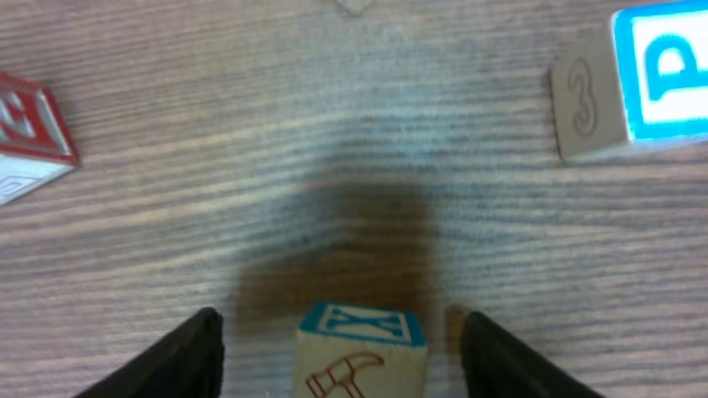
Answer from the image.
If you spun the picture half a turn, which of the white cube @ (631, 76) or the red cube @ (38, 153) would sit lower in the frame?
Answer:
the white cube
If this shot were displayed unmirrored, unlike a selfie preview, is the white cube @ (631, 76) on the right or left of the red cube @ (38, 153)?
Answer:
right
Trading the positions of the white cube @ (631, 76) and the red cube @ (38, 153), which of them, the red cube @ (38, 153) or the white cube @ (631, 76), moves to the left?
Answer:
the white cube
